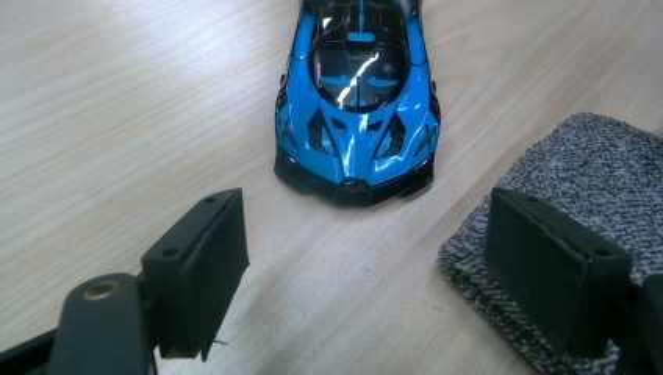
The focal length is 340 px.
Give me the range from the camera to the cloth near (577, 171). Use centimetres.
13.1

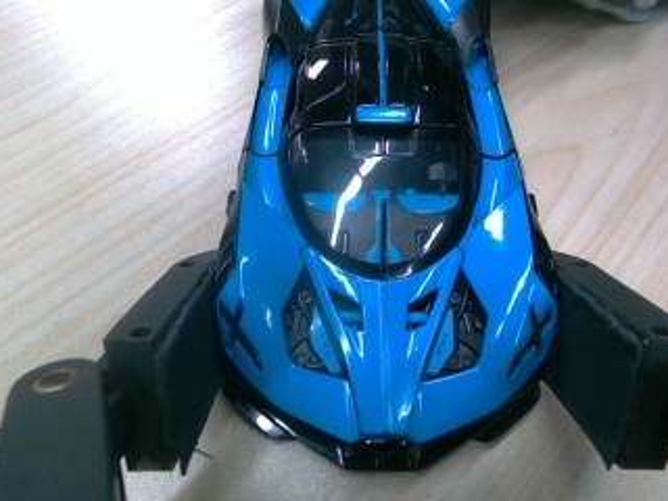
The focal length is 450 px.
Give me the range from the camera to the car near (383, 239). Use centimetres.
7.6

